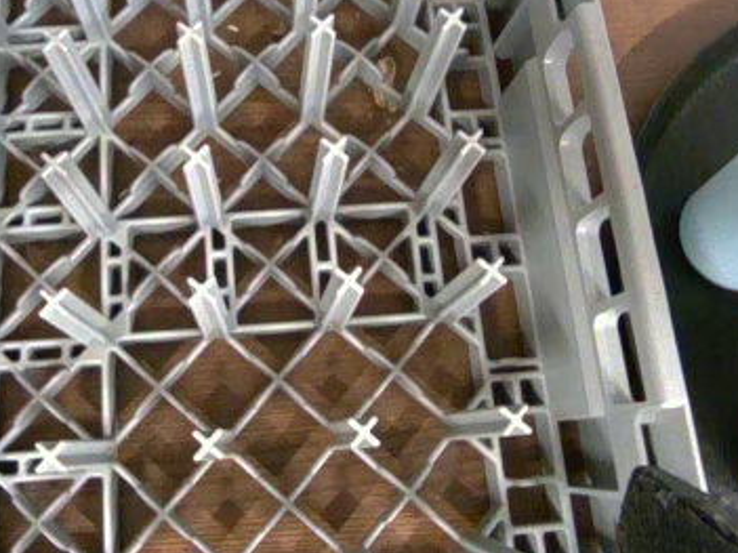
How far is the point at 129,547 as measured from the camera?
28.5 cm

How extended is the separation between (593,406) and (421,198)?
0.120m

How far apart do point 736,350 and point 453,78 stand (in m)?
0.198

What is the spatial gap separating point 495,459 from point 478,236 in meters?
0.106

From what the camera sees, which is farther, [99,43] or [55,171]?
[99,43]

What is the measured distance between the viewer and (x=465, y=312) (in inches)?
12.05

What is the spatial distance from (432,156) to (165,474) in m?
0.205

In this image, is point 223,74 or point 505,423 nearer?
point 505,423

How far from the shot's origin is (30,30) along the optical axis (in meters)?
0.335

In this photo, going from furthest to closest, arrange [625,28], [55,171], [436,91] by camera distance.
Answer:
[625,28], [436,91], [55,171]

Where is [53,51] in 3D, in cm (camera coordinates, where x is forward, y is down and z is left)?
(25.9, -9.0, 12.6)

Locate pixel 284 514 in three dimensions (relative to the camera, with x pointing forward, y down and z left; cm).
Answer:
(30.7, 10.7, 3.9)

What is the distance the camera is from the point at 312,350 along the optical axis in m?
0.326

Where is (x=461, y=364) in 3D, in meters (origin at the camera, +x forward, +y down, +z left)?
(0.334, 0.042, -0.043)

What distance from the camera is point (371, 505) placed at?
31.2 cm

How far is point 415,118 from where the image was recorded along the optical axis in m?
0.358

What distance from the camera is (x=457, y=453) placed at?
32.4 cm

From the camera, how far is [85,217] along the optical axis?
290 mm

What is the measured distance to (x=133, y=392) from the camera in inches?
12.11

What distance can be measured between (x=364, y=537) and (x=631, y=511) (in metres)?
0.227

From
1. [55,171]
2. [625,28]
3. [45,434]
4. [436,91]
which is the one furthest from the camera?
[625,28]

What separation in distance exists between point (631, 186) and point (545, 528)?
6.05 inches
